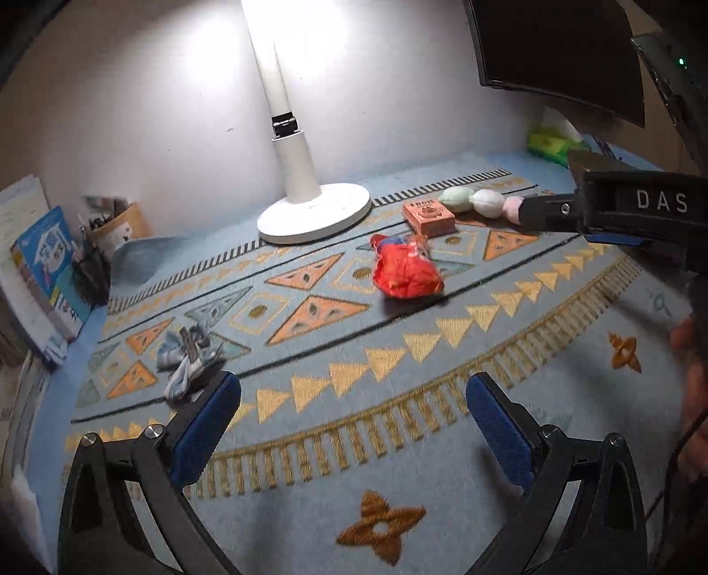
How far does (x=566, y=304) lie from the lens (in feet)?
0.534

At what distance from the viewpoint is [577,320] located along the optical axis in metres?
0.149

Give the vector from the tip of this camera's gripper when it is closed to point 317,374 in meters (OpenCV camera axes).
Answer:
(-0.022, 0.016, 0.039)

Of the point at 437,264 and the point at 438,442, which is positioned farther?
the point at 437,264

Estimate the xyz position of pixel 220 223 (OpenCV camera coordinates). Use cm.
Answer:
(-21.7, -11.9, 40.2)

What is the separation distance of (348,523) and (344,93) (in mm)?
489

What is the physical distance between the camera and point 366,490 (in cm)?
10.9

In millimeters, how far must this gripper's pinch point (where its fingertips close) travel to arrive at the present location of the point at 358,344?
52

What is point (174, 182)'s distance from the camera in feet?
1.105

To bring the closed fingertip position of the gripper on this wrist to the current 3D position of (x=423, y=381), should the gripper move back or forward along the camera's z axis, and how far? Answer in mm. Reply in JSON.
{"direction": "forward", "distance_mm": 20}

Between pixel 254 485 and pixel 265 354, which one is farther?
pixel 265 354

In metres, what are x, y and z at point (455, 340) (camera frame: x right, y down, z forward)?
(0.068, 0.029, 0.167)

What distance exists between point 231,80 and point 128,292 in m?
0.353

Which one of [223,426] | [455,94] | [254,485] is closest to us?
[223,426]

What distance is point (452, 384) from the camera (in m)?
0.145

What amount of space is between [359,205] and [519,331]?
0.228m

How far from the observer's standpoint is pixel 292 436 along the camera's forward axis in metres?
0.139

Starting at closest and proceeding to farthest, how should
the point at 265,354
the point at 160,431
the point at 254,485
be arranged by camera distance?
the point at 160,431 → the point at 254,485 → the point at 265,354

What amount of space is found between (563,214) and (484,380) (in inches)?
3.33

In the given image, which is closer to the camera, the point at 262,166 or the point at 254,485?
the point at 254,485

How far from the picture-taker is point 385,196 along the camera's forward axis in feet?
1.183

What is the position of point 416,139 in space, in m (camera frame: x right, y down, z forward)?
(0.114, -0.273, 0.413)

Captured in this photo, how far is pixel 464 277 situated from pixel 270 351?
16.4 centimetres

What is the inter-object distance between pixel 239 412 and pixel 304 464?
2.32 inches

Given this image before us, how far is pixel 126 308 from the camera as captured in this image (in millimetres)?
293

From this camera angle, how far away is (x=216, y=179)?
0.361 m

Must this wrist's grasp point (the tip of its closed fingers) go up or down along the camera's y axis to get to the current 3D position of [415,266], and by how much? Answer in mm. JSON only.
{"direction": "up", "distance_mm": 56}
